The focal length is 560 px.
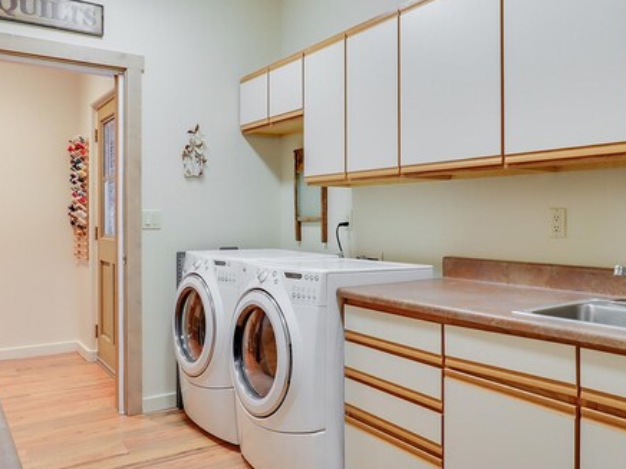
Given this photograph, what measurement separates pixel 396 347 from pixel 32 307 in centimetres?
366

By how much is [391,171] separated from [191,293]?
1347mm

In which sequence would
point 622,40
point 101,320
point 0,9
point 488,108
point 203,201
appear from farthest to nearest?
point 101,320, point 203,201, point 0,9, point 488,108, point 622,40

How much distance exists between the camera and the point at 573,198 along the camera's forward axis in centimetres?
204

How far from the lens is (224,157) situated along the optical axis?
3529 mm

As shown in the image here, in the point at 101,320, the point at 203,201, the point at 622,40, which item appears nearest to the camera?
the point at 622,40

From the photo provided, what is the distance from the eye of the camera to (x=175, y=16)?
3347 millimetres

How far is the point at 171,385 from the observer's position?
3.37 metres

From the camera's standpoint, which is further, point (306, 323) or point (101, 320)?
point (101, 320)

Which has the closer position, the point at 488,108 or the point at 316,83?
the point at 488,108

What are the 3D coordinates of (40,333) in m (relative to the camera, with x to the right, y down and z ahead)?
(-2.22, 0.81, 4.55)

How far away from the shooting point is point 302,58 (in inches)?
115

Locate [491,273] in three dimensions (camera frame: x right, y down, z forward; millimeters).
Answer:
(745, 162, 2319)

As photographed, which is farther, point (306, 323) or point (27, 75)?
point (27, 75)

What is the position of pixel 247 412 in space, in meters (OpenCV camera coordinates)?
(-0.29, 0.79, 2.48)

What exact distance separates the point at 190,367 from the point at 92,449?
60 centimetres

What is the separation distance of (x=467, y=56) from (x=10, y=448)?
74.1 inches

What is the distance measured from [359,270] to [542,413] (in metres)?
0.91

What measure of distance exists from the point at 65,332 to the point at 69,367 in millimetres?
556

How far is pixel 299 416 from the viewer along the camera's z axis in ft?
7.16

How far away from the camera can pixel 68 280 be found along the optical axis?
468 cm

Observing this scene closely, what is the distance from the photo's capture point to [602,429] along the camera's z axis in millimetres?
1347

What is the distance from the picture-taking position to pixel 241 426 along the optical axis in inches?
102
